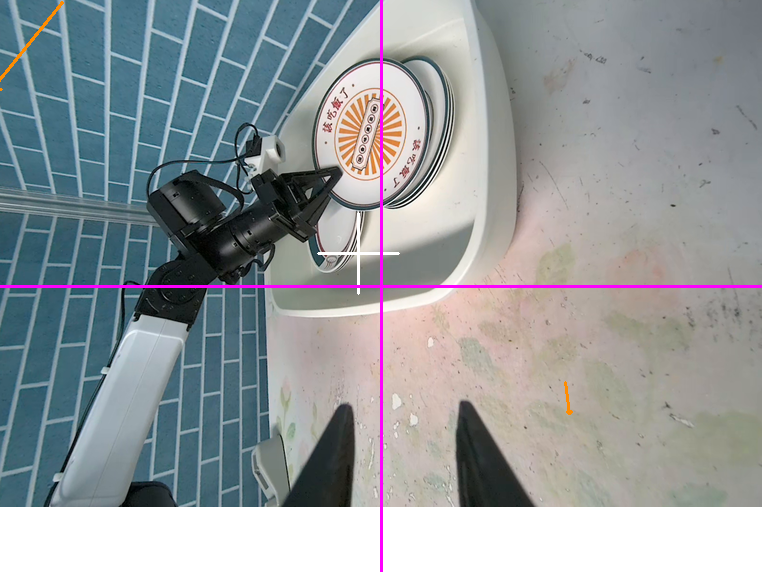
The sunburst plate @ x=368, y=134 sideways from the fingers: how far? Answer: 3.4 cm to the left
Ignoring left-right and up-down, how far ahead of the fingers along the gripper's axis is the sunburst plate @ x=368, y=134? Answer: 37.7 cm
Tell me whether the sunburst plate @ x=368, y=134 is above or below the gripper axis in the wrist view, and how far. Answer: 0.4 cm up
